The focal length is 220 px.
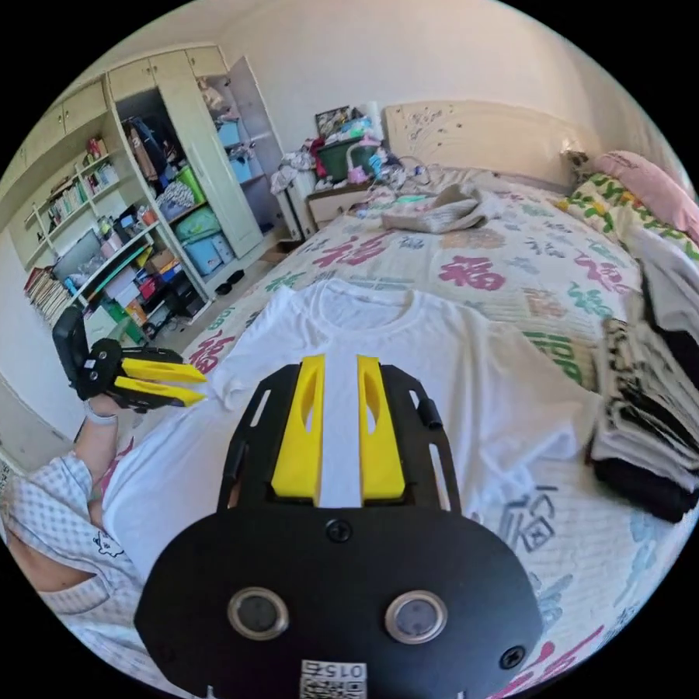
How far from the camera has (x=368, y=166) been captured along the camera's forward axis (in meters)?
1.170

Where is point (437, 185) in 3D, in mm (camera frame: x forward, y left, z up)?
(880, -449, 835)

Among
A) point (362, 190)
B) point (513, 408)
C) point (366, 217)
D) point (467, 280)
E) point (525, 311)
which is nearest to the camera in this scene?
point (513, 408)

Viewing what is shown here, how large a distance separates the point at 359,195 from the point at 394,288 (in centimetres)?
119.5

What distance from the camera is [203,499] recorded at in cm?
19.1

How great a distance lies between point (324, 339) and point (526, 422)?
0.279 meters

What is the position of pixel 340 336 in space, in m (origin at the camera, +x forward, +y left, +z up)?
(0.318, 0.013, 0.019)

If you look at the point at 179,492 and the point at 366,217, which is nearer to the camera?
the point at 179,492

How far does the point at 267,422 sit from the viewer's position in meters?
0.076

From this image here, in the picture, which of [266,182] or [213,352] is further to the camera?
[266,182]

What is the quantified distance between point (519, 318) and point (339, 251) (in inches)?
18.55

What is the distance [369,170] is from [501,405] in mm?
1606

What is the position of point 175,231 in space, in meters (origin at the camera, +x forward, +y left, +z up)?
(1.334, 1.459, 1.024)

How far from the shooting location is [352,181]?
4.078 ft

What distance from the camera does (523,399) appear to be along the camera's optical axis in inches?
7.43

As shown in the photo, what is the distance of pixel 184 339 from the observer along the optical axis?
143.6 centimetres

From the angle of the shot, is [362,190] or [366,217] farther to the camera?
[362,190]

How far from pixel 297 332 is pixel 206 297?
5.907 feet

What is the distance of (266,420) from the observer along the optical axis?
0.251ft

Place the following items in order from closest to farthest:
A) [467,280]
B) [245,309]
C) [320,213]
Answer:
[467,280] → [245,309] → [320,213]

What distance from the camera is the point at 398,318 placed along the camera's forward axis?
0.316m

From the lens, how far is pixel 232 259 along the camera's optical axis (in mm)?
1873

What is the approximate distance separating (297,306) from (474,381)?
31.3 cm
